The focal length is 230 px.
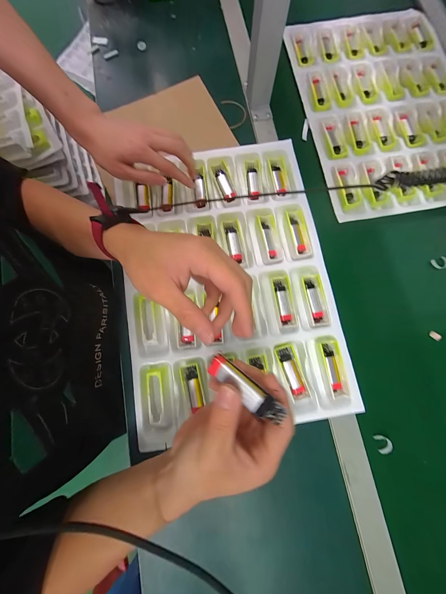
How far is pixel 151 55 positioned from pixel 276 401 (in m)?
0.71

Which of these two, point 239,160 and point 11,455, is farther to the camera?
point 239,160

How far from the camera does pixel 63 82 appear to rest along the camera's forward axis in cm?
27.8

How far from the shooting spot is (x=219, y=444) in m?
0.17

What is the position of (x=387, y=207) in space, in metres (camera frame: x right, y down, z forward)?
(0.287, -0.156, 0.397)

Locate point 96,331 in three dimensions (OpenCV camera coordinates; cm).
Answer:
(-16.8, 4.6, 30.2)

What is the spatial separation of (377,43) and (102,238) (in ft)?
2.24

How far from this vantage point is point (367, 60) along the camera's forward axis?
0.46m

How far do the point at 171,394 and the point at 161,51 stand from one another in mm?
702

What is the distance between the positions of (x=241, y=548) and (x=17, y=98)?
841mm

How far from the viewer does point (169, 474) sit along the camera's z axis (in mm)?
205

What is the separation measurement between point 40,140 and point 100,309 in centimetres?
40.6

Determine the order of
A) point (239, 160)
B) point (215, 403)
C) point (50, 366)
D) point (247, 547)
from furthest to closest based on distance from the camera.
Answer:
point (239, 160), point (247, 547), point (50, 366), point (215, 403)

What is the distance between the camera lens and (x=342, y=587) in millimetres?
301

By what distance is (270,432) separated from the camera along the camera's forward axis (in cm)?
17.8

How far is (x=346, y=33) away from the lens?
1.575ft

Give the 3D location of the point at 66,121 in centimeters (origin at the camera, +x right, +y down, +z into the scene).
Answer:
(-20.1, -22.6, 29.1)

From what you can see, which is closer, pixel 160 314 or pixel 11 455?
pixel 11 455

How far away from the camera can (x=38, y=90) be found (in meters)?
0.27

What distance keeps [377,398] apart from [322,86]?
1035 millimetres

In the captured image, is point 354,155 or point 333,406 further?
point 354,155

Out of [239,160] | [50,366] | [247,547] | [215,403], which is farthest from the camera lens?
[239,160]

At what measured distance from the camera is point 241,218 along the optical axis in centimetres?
38.8
